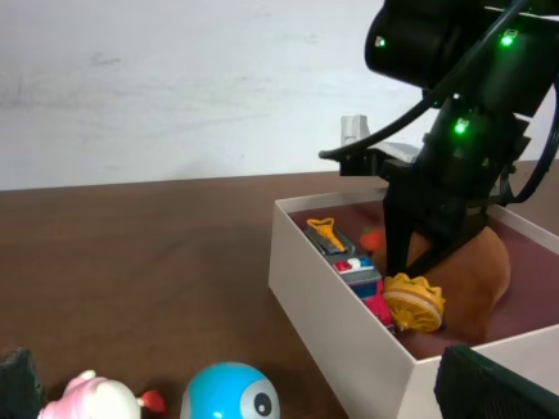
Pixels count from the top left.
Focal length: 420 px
Can you tell me the distance from the gripper's fingers to the brown plush at pixel <470, 276>? Answer in a sentence.
The distance separating the brown plush at pixel <470, 276> from the fingertips is 295 millimetres.
Ignoring left-right and up-down, how far ahead of the fingers along the gripper's axis is the yellow toy at pixel <414, 298>? Answer in a sentence.
Looking down the gripper's axis, the fingertips are behind the yellow toy at pixel <414, 298> by 188 millimetres.
Is the yellow toy at pixel <414, 298> positioned to the left or right of the gripper in this frame? Answer in a sentence.
From the hand's current position, the yellow toy at pixel <414, 298> is to the right.
